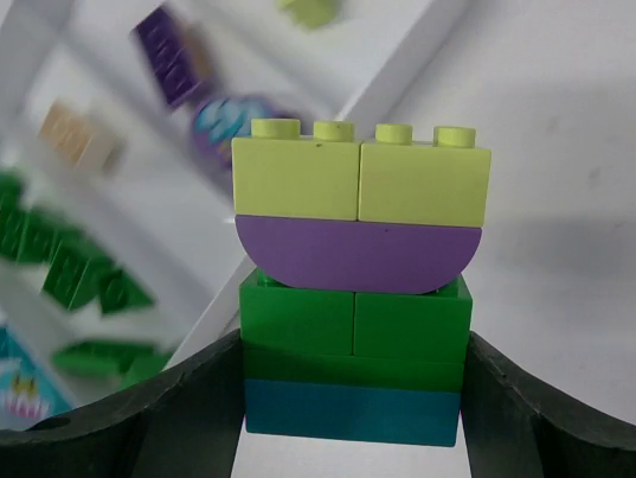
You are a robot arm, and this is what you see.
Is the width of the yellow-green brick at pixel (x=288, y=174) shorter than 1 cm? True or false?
False.
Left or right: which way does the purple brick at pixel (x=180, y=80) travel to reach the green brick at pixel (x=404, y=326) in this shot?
right
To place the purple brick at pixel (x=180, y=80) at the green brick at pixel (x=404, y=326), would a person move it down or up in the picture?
down
